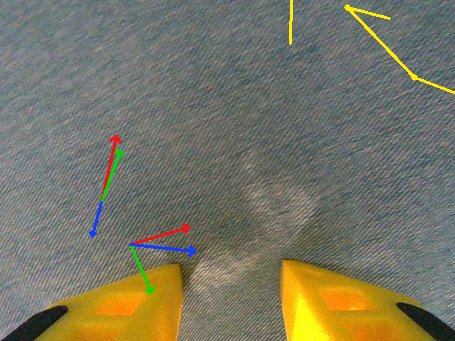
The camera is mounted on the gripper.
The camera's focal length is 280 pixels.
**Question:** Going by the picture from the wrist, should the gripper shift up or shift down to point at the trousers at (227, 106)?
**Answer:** Up in the wrist-cam view.

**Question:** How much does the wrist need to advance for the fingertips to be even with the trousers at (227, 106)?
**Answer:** Around 16mm forward.

